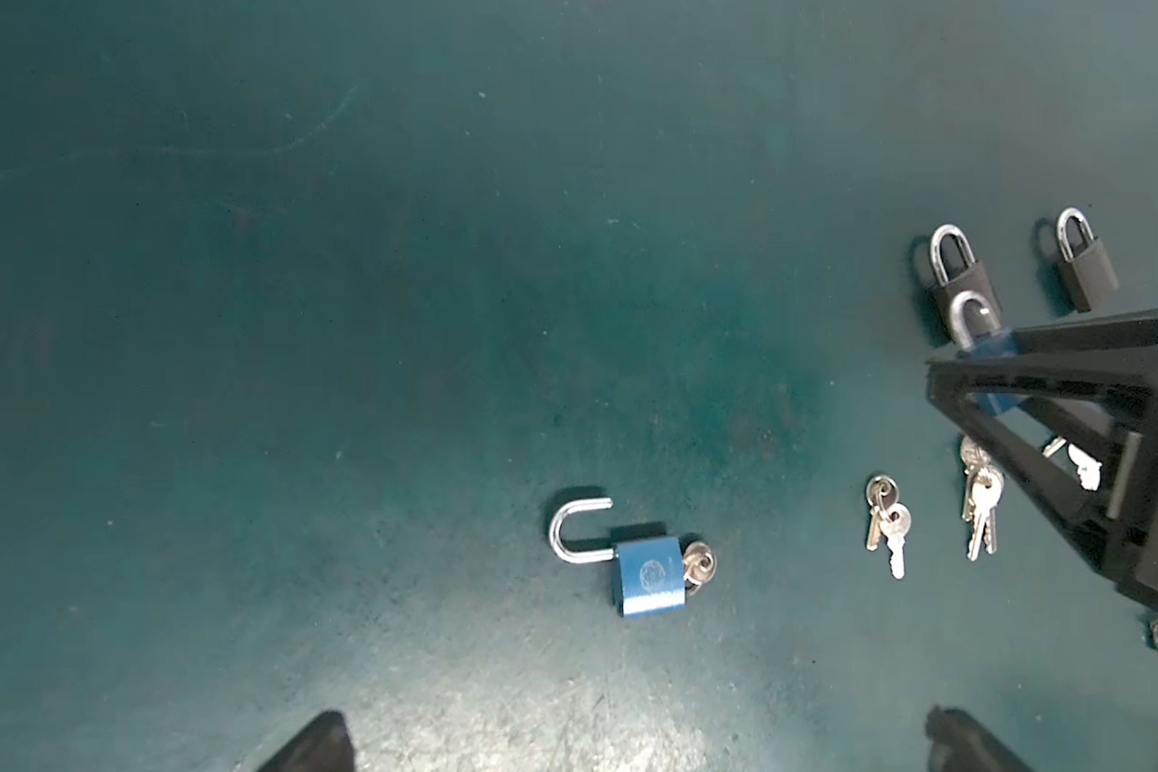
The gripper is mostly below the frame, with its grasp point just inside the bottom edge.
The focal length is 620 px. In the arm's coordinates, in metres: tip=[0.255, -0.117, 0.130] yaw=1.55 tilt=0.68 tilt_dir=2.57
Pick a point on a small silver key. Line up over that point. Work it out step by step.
Small silver key: pixel (700, 562)
Going straight down, the gripper lands at: (482, 600)
Offset right in the image ≈ 0.080 m
Offset up in the image ≈ 0.008 m
Image right, in the arm's axes = (cos(yaw), sin(yaw)) = (cos(1.55), sin(1.55)) = (0.021, 1.000)
Image up, in the arm's axes = (-sin(yaw), cos(yaw)) = (-1.000, 0.021)
Move = offset right × image right + offset up × image up = 0.080 × (0.021, 1.000) + 0.008 × (-1.000, 0.021) = (-0.006, 0.080) m
Goal = tip + move = (0.255, -0.117) + (-0.006, 0.080) = (0.249, -0.037) m
Length of the move = √((-0.006)² + 0.080²) = 0.080 m
Lined up before moving (within 0.02 m)? 0.080 ≥ 0.02, so no
